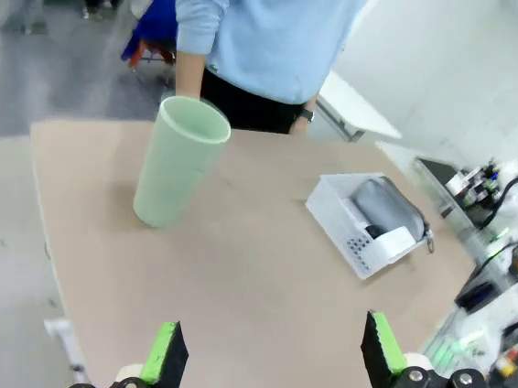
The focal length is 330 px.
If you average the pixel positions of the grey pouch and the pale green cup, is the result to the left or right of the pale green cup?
right

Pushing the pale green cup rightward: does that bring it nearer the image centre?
yes

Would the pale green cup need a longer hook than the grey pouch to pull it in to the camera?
no

